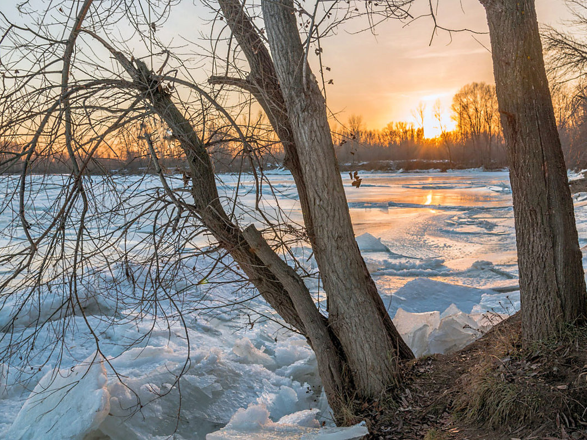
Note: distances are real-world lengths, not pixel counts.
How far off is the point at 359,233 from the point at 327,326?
10720 millimetres

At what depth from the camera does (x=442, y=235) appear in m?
14.1

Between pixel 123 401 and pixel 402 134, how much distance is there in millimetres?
52235

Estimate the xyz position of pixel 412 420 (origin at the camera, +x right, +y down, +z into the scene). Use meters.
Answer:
(0.98, 1.64, 3.71)

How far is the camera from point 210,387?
5631mm

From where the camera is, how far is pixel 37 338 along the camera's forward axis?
6909 mm

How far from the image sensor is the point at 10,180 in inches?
147

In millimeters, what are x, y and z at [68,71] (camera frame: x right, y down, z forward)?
(-1865, -1232, 3817)

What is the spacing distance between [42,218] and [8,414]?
8.27ft

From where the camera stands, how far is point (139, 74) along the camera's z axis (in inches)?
158

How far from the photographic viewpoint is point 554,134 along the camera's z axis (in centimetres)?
353

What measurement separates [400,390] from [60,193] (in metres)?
3.41

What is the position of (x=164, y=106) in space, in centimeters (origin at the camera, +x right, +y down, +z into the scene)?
(-116, -102, 412)

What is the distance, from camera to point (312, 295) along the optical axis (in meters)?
8.77

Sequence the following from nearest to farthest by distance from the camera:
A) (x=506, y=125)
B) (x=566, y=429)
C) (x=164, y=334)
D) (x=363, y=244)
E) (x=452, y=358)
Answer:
(x=566, y=429) → (x=506, y=125) → (x=452, y=358) → (x=164, y=334) → (x=363, y=244)

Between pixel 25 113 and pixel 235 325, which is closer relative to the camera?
pixel 25 113

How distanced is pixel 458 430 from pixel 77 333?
19.6ft

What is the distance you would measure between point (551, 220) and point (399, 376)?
1.94 m

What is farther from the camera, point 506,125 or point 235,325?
point 235,325

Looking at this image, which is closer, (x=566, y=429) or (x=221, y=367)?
(x=566, y=429)

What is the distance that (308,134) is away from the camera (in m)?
4.06

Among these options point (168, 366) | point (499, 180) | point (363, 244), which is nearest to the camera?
point (168, 366)

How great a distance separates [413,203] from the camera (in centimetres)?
2313
